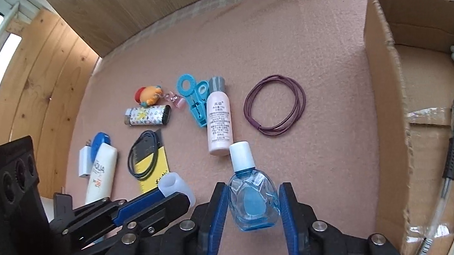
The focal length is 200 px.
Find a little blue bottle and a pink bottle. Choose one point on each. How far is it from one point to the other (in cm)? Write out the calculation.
Little blue bottle: at (252, 199), depth ~ 11.0 cm
Pink bottle: at (218, 123), depth ~ 15.4 cm
Difference in the image plane ~ 5.4 cm
Depth difference = 15.4 - 11.0 = 4.4 cm
Total distance = sqrt(difference in the image plane**2 + depth difference**2) = sqrt(5.4**2 + 4.4**2) = 7.0 cm
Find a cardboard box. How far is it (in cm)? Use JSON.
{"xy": [384, 114], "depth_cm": 10.4}
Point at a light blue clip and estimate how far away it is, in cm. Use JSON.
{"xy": [196, 103], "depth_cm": 16.8}
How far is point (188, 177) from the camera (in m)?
0.172
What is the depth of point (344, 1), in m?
0.167
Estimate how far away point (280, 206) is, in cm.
10.9
